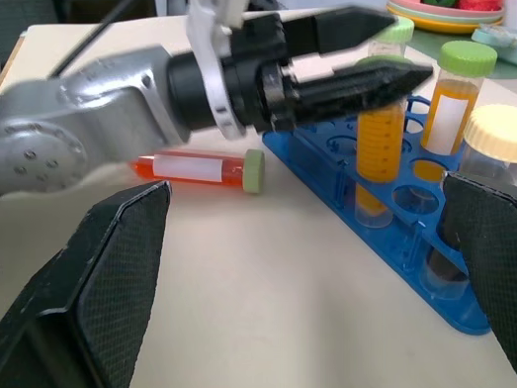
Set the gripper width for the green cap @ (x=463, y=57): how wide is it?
3.6 centimetres.
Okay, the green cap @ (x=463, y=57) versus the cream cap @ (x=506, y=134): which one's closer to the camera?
The cream cap.
